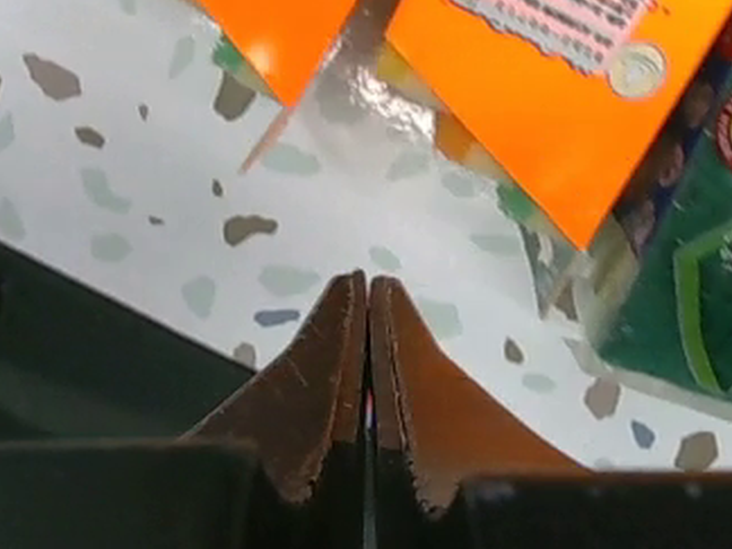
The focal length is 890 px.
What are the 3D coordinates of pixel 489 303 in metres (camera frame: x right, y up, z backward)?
(0.042, -0.010, -0.303)

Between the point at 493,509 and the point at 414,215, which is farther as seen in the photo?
the point at 414,215

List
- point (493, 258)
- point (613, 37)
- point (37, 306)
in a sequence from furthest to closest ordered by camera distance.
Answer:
1. point (37, 306)
2. point (493, 258)
3. point (613, 37)

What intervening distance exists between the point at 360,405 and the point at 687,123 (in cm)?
15.5

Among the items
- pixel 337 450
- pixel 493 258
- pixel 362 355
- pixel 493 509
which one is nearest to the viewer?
pixel 493 509

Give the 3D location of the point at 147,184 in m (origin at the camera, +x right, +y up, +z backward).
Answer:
(-0.073, 0.031, -0.298)

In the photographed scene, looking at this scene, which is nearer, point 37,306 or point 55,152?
point 55,152

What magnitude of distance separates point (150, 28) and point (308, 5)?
0.327 ft

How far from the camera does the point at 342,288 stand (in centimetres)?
13.9

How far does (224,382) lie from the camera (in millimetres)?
324

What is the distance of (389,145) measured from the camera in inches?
11.16

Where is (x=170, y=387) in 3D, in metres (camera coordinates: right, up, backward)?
(-0.070, -0.040, -0.326)

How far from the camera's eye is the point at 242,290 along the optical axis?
0.311m

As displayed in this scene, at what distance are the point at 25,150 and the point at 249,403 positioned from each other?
23.5 centimetres

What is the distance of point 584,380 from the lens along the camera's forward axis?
0.311m

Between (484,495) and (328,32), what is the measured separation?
0.176 m

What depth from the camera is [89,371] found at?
327 mm

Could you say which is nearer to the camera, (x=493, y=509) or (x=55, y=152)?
(x=493, y=509)

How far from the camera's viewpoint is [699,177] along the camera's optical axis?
211 millimetres

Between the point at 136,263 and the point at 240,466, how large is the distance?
28.4 cm

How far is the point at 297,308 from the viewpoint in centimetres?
31.1

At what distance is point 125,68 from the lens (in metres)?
0.282

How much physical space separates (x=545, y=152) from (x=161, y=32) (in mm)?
138
